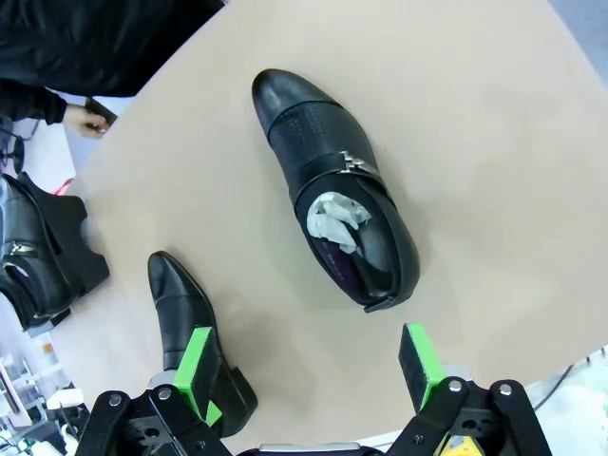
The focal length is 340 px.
Camera distance of pixel [248, 411]? Reply in plain English. Answer: From where the picture was taken, pixel [248, 411] is about 42.3 centimeters away.
Can you estimate how far pixel [237, 195] is from pixel [46, 133]? Reply in plain English. Answer: The distance of pixel [46, 133] from pixel [237, 195] is about 270.7 centimeters.
Can you tell me which is farther away, pixel [437, 107] or pixel [104, 130]? Reply in plain English. Answer: Between pixel [437, 107] and pixel [104, 130], the object deeper in the scene is pixel [104, 130].
Looking at this photo, what's the depth of pixel [237, 195]? Reply in plain English. Answer: The depth of pixel [237, 195] is 41.5 centimeters.
Check whether the distance from the camera to pixel [443, 354] exceeds 15 centimeters. (Y/N) Answer: Y
How far off is pixel [46, 133] from whoever took this picture? Reply in plain English. Answer: Looking through the camera, pixel [46, 133] is about 210.5 centimeters away.
